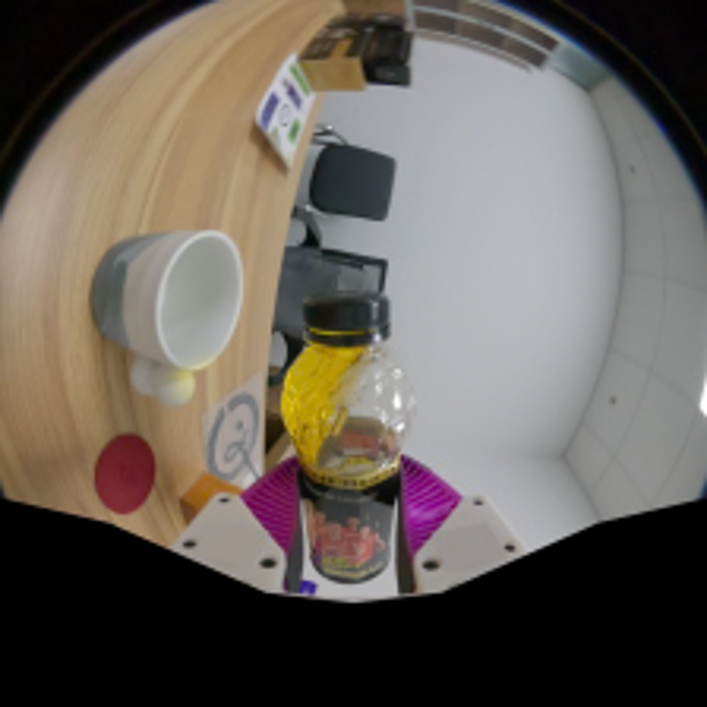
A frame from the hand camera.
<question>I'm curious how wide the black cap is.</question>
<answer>18 mm</answer>
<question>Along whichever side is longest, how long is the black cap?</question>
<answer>32 mm</answer>
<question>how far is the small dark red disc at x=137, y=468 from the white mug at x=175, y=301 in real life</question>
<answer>169 mm</answer>
